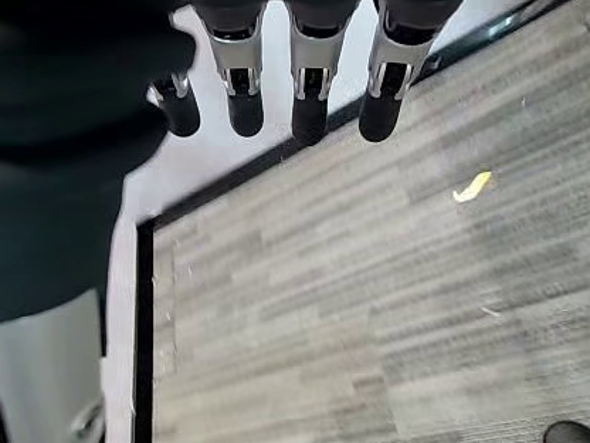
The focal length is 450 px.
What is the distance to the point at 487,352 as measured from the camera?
25.66 inches

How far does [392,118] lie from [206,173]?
0.886 metres

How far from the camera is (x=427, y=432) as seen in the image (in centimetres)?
65.5

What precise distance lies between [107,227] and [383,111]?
134 mm

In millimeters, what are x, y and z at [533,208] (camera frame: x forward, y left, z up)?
(685, -355, 19)

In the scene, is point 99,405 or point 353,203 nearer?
point 99,405

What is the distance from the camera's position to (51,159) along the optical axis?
53 millimetres

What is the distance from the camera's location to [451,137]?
790 millimetres

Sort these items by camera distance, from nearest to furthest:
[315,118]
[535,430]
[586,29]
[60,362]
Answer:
1. [60,362]
2. [315,118]
3. [535,430]
4. [586,29]

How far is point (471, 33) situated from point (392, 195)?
30.1cm

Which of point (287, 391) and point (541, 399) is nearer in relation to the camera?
point (541, 399)

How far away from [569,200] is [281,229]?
0.492m

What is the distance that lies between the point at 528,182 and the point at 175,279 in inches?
28.86

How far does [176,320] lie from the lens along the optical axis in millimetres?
972

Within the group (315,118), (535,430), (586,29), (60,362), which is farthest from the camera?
(586,29)

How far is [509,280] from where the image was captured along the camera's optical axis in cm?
66.8

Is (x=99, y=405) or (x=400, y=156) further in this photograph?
(x=400, y=156)

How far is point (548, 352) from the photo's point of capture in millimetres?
616

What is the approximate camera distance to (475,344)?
0.662 m

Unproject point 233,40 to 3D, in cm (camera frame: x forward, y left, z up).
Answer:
(13.4, 1.9, 5.4)

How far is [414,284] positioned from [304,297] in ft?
0.673

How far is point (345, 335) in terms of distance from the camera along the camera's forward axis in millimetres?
764

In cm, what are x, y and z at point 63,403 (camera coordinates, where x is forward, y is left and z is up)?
(6.8, 3.7, -2.9)
